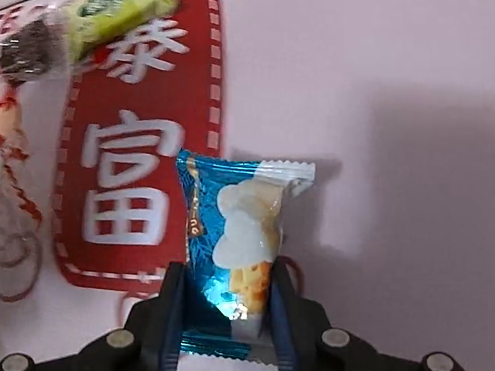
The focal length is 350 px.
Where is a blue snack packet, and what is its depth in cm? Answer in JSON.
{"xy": [232, 200], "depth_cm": 11.0}
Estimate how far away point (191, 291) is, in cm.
10.5
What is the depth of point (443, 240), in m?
0.131
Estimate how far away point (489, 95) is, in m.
0.147
